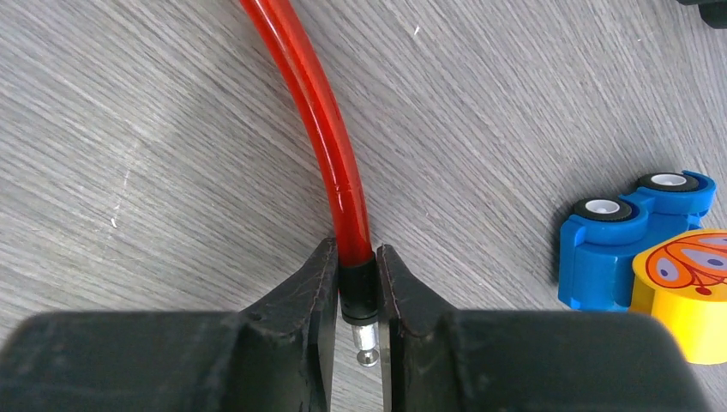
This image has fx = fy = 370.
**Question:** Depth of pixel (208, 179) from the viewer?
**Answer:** 12.7 centimeters

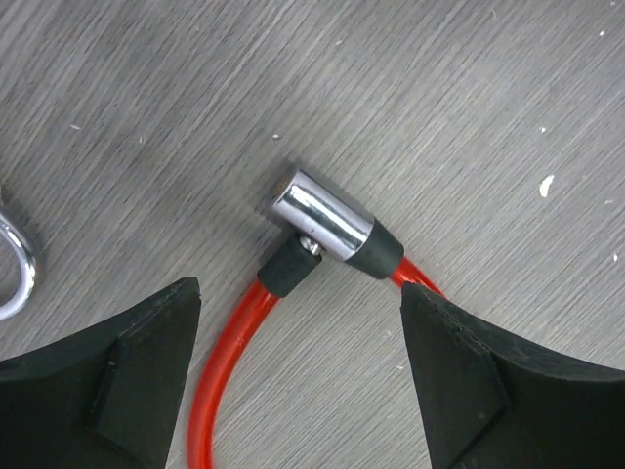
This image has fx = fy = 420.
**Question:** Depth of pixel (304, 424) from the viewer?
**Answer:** 22.9 centimeters

